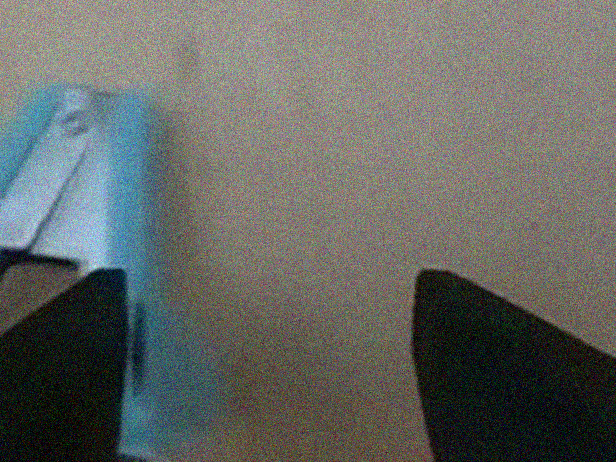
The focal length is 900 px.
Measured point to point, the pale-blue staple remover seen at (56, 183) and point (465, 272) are 0.06m apart.
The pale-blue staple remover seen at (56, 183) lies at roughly 0.13m from the camera.
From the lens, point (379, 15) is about 0.13m away.
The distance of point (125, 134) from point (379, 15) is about 0.04m.
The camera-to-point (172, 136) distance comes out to 0.14m.
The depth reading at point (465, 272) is 0.13m.
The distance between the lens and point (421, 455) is 0.13m.
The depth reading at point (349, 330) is 0.13m.
